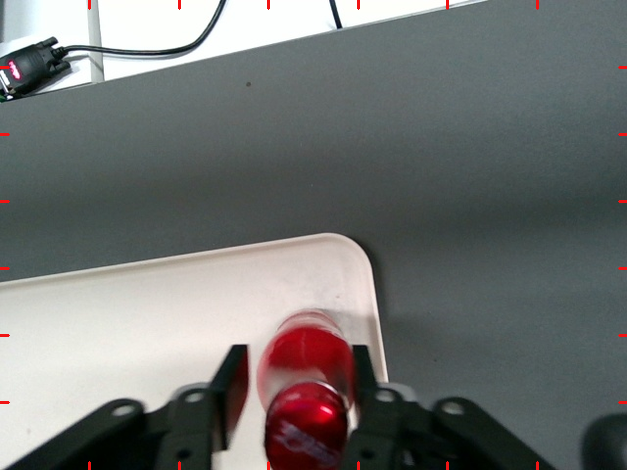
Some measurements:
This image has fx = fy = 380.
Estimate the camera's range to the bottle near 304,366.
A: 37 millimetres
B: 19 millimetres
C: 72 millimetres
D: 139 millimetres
D: 139 millimetres
